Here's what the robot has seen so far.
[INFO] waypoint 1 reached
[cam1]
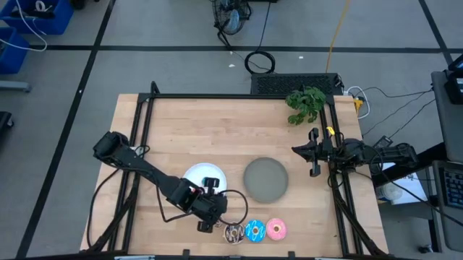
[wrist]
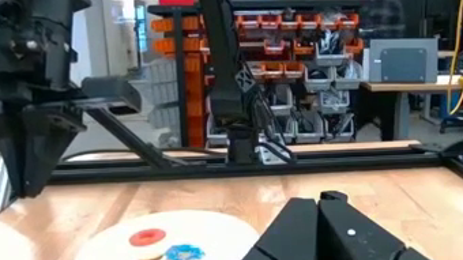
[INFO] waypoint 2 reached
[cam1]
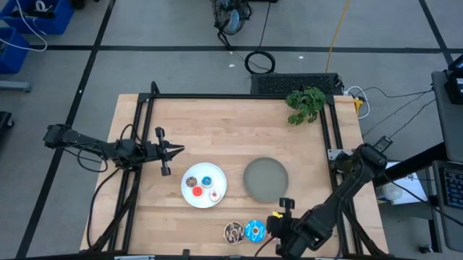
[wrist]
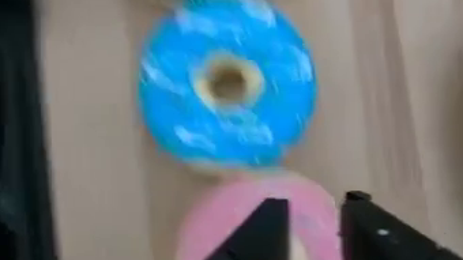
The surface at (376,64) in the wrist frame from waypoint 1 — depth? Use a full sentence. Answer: The depth at the surface at (376,64) in the wrist frame from waypoint 1 is 2288 millimetres.
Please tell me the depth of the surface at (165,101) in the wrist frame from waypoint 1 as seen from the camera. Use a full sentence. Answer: The range from the camera to the surface at (165,101) in the wrist frame from waypoint 1 is 2791 millimetres.
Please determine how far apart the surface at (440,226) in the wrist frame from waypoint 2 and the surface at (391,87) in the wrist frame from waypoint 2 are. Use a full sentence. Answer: The actual distance between the surface at (440,226) in the wrist frame from waypoint 2 and the surface at (391,87) in the wrist frame from waypoint 2 is close to 78 millimetres.
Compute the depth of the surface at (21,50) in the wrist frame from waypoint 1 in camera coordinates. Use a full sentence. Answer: The depth at the surface at (21,50) in the wrist frame from waypoint 1 is 354 millimetres.
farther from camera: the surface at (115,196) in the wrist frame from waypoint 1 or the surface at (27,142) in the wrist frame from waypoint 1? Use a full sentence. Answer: From the camera's viewpoint, the farther of the surface at (115,196) in the wrist frame from waypoint 1 and the surface at (27,142) in the wrist frame from waypoint 1 is the surface at (115,196) in the wrist frame from waypoint 1.
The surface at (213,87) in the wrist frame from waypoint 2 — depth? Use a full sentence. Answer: Along the camera's viewing axis, the surface at (213,87) in the wrist frame from waypoint 2 is 208 millimetres out.
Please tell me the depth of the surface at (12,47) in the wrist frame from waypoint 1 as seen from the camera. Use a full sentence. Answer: The picture puts the surface at (12,47) in the wrist frame from waypoint 1 at a depth of 345 millimetres.
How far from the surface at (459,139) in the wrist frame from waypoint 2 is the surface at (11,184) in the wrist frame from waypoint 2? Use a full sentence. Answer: The 3D distance between the surface at (11,184) in the wrist frame from waypoint 2 and the surface at (459,139) in the wrist frame from waypoint 2 comes to 233 millimetres.
